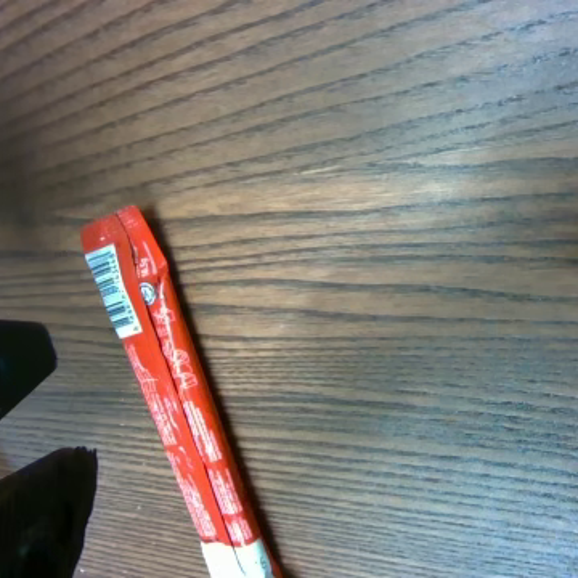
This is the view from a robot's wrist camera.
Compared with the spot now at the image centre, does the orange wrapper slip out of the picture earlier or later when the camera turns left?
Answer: later
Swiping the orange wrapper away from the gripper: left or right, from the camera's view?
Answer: left
